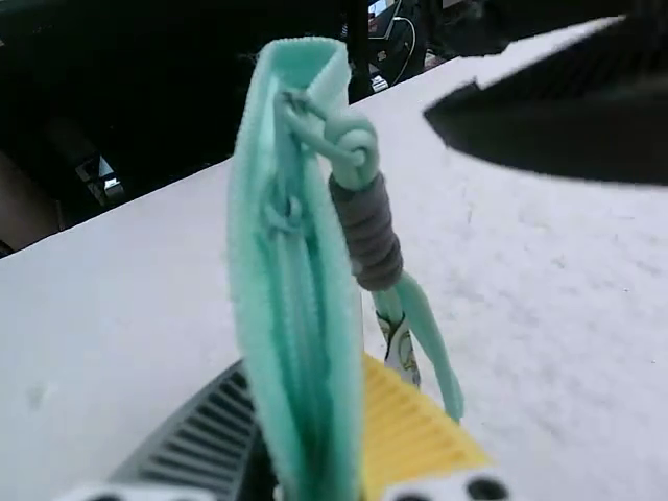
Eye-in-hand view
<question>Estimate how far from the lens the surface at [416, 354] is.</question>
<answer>29.5 cm</answer>
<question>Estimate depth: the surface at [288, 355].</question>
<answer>8.4 cm</answer>
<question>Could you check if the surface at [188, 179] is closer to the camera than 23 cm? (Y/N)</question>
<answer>N</answer>
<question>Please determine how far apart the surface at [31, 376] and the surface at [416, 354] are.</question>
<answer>28.1 cm</answer>
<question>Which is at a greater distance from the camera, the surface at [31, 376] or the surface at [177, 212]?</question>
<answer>the surface at [177, 212]</answer>
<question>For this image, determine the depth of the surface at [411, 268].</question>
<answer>34.8 cm</answer>
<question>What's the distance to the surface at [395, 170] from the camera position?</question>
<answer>43.5 cm</answer>
